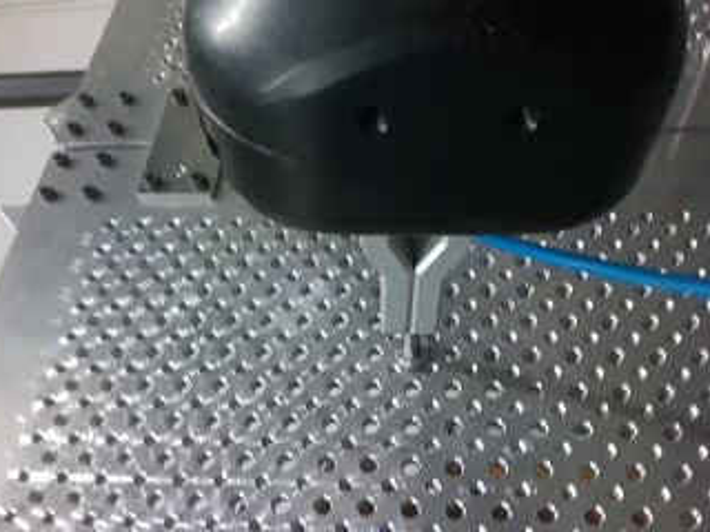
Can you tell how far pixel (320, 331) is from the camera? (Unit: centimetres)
It's about 36.3 centimetres away.

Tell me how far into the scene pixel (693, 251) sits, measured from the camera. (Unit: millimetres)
I'd estimate 367 millimetres.

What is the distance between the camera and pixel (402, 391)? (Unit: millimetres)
Its depth is about 338 millimetres.

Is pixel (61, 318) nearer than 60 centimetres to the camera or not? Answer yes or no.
Yes.

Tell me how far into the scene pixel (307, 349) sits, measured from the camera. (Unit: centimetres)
I'd say 35.7 centimetres.

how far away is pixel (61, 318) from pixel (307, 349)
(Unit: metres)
0.146 metres or so.

